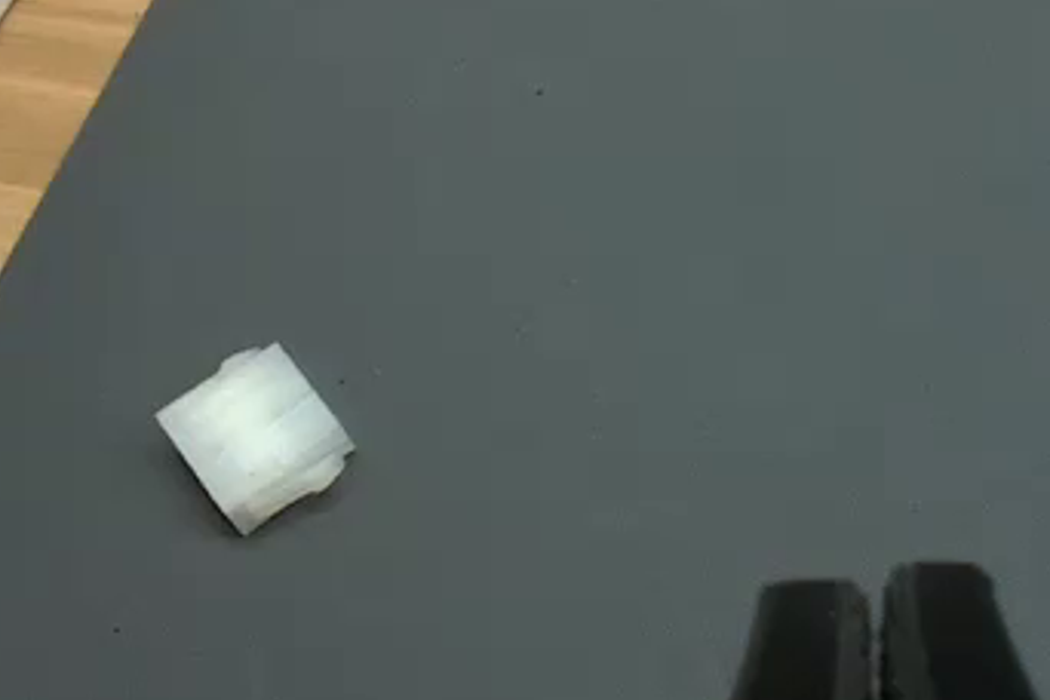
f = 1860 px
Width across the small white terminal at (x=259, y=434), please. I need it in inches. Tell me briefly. About 1.0 inches.
